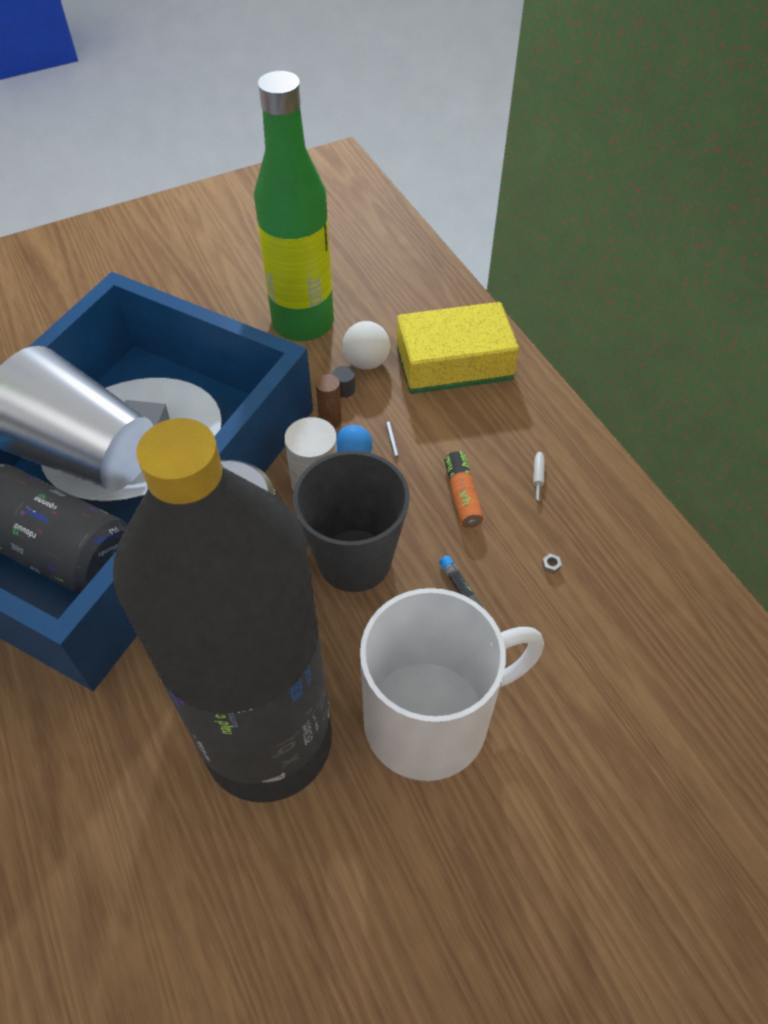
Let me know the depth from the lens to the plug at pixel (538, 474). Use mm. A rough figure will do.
Looking through the camera, the plug at pixel (538, 474) is about 694 millimeters away.
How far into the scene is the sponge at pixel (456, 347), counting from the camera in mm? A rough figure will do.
The estimated depth of the sponge at pixel (456, 347) from the camera is 734 millimeters.
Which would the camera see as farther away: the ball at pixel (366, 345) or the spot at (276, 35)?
Of the two, the ball at pixel (366, 345) and the spot at (276, 35), the farther is the spot at (276, 35).
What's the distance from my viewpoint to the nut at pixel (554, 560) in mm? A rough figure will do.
The nut at pixel (554, 560) appears at a camera distance of 653 millimeters.
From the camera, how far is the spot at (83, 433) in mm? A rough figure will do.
The scene depth at the spot at (83, 433) is 603 millimeters.
